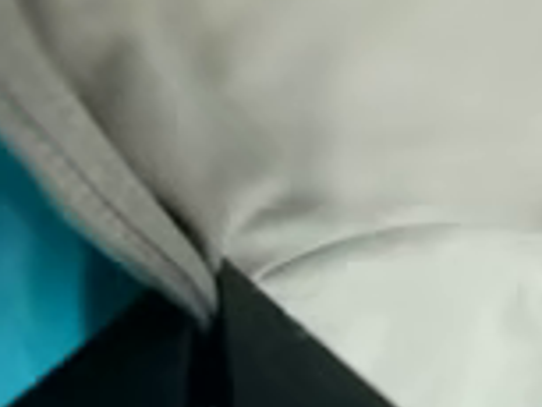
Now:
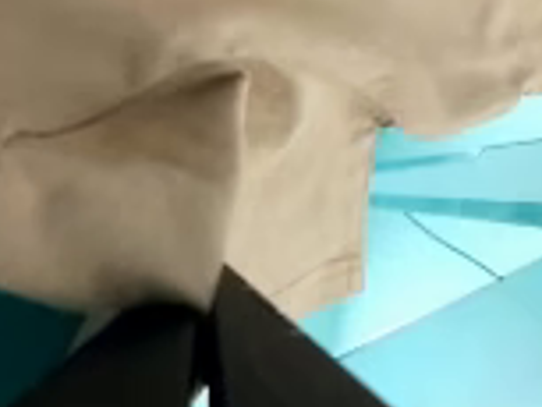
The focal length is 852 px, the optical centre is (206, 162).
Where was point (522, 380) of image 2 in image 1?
out of view
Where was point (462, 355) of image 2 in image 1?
out of view
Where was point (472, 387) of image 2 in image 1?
out of view
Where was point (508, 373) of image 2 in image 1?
out of view
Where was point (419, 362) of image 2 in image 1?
out of view
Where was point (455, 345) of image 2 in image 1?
out of view
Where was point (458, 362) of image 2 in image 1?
out of view
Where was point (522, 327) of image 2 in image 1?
out of view
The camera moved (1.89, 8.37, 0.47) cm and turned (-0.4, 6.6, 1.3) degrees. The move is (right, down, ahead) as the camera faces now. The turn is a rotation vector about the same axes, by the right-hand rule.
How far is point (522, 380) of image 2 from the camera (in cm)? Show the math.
Match in image 1: out of view, so can't triangulate
Depth by eye ≈ 50.5 cm
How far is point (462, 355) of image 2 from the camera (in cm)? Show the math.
Match in image 1: out of view, so can't triangulate
Depth by eye ≈ 44.9 cm
